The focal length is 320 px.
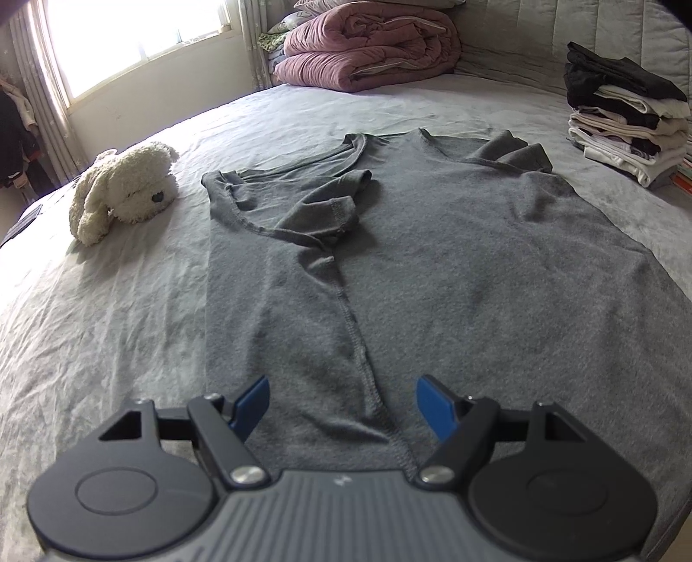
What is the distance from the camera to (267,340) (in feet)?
0.688

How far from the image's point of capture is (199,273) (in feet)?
0.970

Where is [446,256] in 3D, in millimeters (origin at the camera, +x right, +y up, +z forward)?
(83, 39, 248)

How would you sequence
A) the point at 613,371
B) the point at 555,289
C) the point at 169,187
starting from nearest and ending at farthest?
the point at 613,371 < the point at 555,289 < the point at 169,187

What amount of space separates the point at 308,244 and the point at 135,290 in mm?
197

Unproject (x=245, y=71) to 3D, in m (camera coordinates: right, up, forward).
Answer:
(-0.718, 1.731, 1.856)

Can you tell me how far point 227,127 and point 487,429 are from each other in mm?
964

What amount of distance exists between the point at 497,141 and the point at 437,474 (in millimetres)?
454

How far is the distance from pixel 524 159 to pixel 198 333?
1.344 ft

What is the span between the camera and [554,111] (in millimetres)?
517

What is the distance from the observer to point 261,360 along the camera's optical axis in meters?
0.200

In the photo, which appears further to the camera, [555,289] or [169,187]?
[169,187]

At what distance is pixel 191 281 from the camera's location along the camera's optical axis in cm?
28.8

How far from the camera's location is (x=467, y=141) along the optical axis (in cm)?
42.2

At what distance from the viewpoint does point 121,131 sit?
174.5 cm

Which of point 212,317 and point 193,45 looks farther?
point 193,45

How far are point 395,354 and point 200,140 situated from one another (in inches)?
32.93

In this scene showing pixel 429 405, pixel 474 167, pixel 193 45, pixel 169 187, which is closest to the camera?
pixel 429 405

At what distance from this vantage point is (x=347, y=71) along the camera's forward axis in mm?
786

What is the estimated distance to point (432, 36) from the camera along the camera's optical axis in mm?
805

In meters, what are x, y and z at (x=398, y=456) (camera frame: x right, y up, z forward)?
(0.028, -0.076, 0.148)

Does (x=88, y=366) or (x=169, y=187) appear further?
(x=169, y=187)

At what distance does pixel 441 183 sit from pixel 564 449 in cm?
32.2
